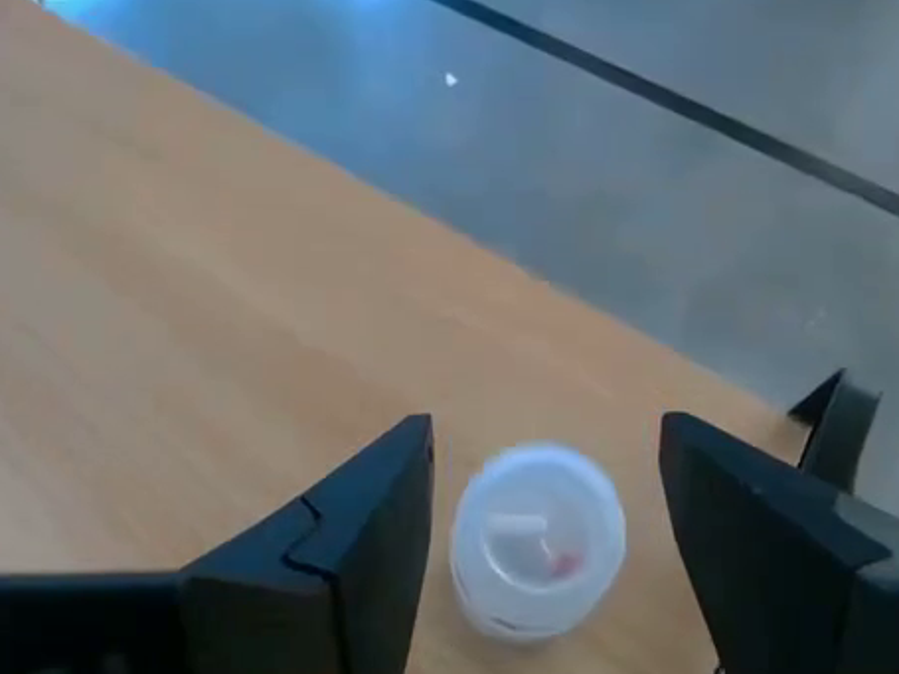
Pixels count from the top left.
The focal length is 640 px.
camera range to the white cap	6.2 inches
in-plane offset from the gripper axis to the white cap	0.0 inches left / 1.7 inches down
